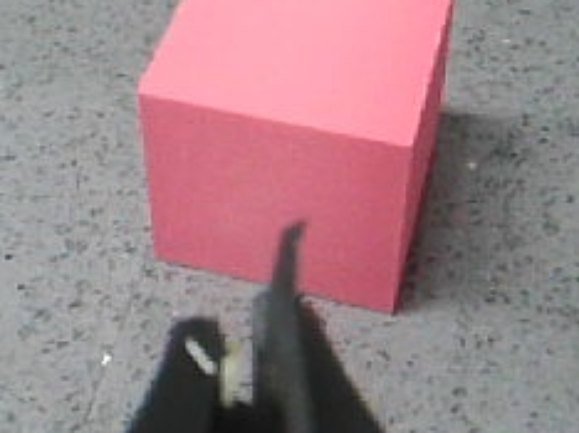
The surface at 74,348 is 0.000 m above the table.
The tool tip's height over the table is 0.142 m.
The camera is 0.245 m above the table.
